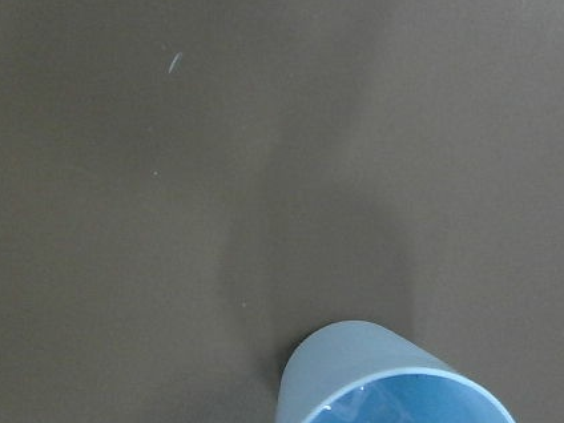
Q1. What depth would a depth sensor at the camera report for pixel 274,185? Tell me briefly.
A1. 24.7cm.

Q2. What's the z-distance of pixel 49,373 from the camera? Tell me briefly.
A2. Approximately 24.8cm.

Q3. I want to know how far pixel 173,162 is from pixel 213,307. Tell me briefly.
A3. Looks like 5.9cm.

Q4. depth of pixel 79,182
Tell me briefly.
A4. It's 24.1cm away.

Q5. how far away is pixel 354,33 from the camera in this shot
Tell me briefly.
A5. 24.2cm or so.

